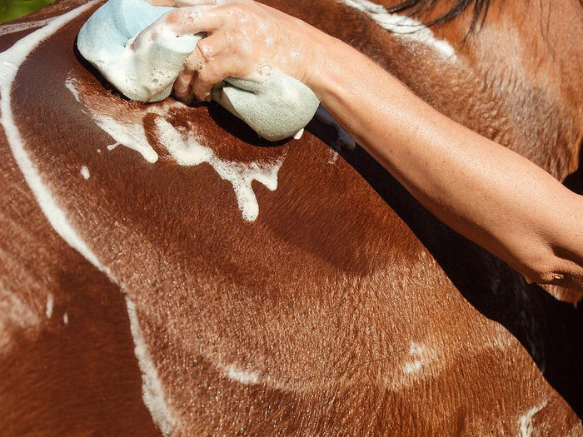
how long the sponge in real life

Around 200 mm long.

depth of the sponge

Estimated at 1043 mm.

